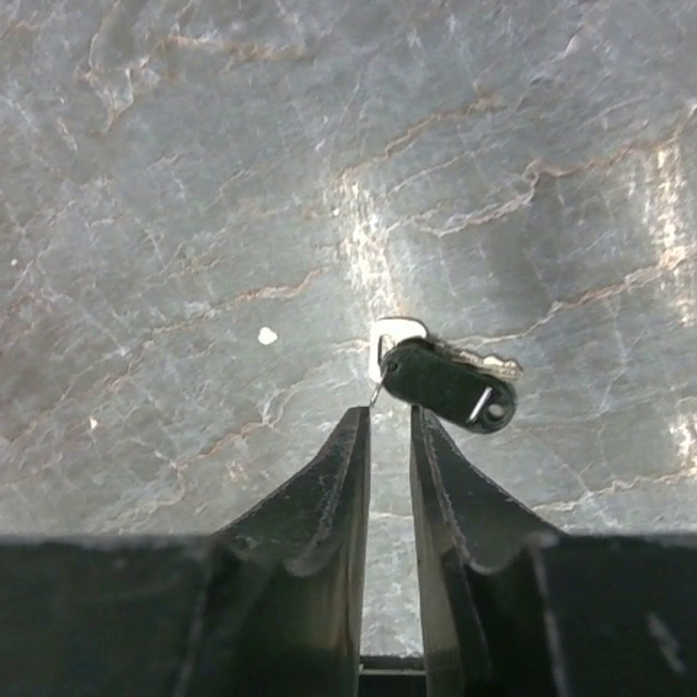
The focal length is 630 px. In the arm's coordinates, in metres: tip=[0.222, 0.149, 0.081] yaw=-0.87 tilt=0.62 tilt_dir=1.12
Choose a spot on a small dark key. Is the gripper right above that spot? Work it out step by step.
Small dark key: pixel (437, 384)
Going straight down, the gripper lands at: (450, 337)
Error right in the picture ≈ -0.004 m
Error up in the picture ≈ -0.017 m
Picture right, in the arm's axes = (cos(yaw), sin(yaw)) = (cos(-0.87), sin(-0.87)) = (0.645, -0.764)
Picture up, in the arm's axes = (-sin(yaw), cos(yaw)) = (0.764, 0.645)
Move = error right · picture right + error up · picture up = -0.004 · (0.645, -0.764) + (-0.017) · (0.764, 0.645) = (-0.016, -0.008) m
Target = tip + move = (0.222, 0.149) + (-0.016, -0.008) = (0.206, 0.141) m
Distance to move = √((-0.016)² + (-0.008)²) = 0.018 m
Lined up (within 0.02 m)? 0.018 < 0.02, so yes
